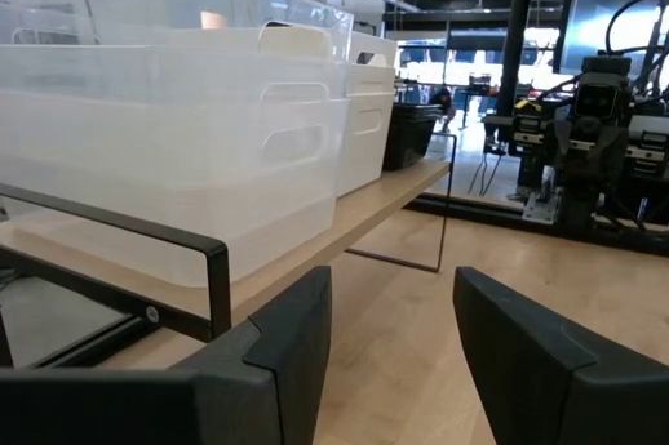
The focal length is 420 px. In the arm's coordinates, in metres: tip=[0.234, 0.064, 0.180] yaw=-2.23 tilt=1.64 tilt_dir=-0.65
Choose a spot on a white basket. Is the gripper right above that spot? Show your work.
White basket: pixel (217, 169)
Where the gripper would land: below the image
Offset right in the image ≈ -0.069 m
Offset up in the image ≈ 0.072 m
Image right, in the arm's axes = (cos(yaw), sin(yaw)) = (cos(-2.23), sin(-2.23)) = (-0.612, -0.790)
Image up, in the arm's axes = (-sin(yaw), cos(yaw)) = (0.790, -0.612)
Move = offset right · image right + offset up · image up = -0.069 · (-0.612, -0.790) + 0.072 · (0.790, -0.612) = (0.099, 0.010) m
Goal = tip + move = (0.234, 0.064) + (0.099, 0.010) = (0.333, 0.074) m
Length of the move = √(0.099² + 0.010²) = 0.100 m
Lined up (within 0.02 m)? 0.100 ≥ 0.02, so no
